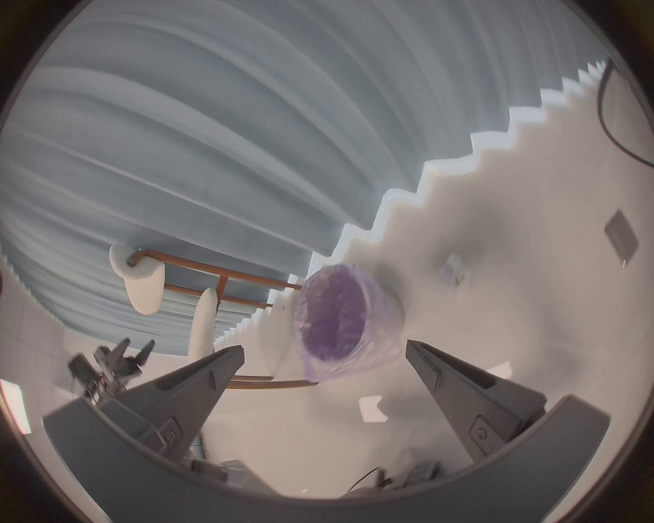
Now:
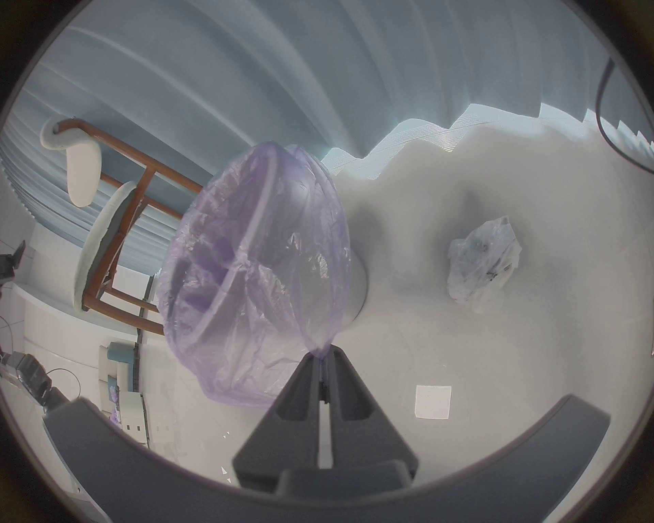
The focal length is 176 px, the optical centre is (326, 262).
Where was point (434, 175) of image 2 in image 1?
[416, 229]
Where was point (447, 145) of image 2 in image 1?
[418, 203]
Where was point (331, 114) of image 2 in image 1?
[345, 215]
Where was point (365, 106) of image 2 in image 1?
[361, 199]
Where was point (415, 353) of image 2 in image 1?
[440, 334]
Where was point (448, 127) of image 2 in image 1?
[415, 191]
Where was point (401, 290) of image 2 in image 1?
[420, 303]
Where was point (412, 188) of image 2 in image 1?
[406, 241]
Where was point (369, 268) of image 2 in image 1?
[399, 298]
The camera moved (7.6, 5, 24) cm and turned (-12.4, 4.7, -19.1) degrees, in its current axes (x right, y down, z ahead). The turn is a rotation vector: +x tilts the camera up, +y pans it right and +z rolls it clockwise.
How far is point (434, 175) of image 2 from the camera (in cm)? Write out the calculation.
Same point in image 1: (416, 229)
Lens distortion: too large to triangulate
Depth ≈ 30.4 cm
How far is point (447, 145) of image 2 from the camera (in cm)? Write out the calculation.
Same point in image 1: (418, 203)
Lens distortion: too large to triangulate
Depth ≈ 30.5 cm
